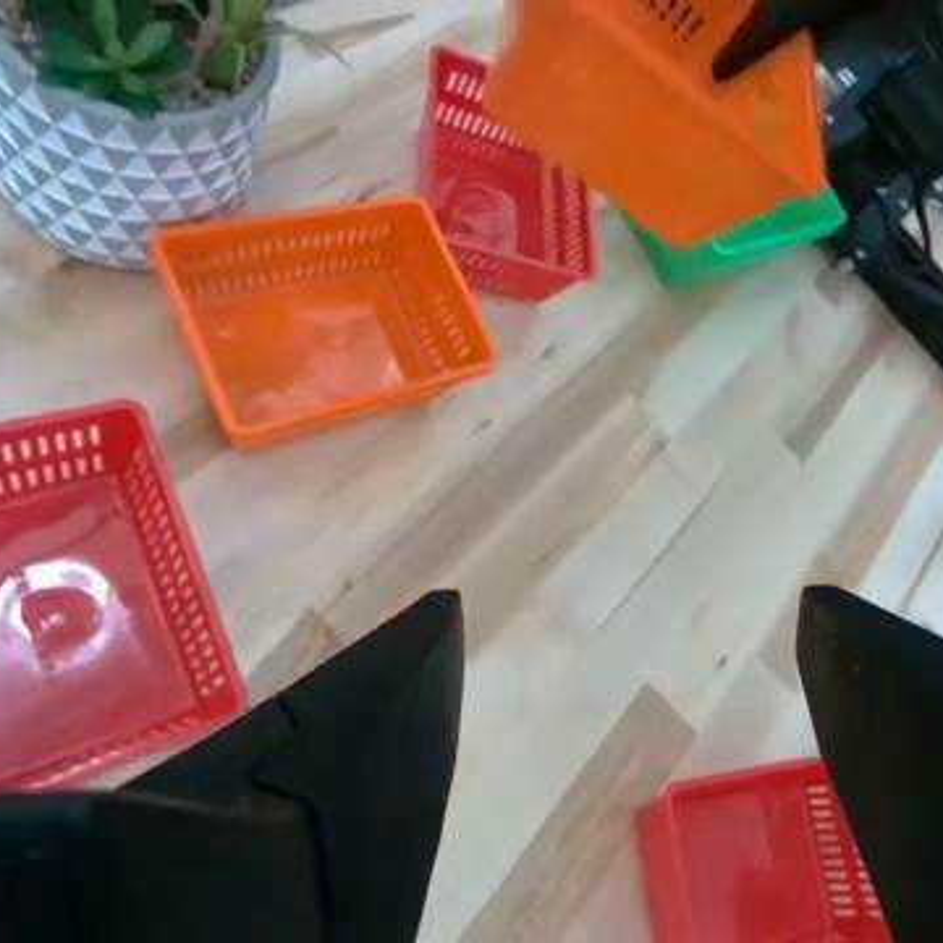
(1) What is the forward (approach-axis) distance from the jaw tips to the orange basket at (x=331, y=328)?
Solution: 41.2 centimetres
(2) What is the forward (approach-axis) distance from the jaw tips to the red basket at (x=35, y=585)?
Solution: 25.3 centimetres
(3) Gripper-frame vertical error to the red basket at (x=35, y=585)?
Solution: down 12.3 centimetres
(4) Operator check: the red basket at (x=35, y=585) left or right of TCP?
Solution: left
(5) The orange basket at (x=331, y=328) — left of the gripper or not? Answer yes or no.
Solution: yes
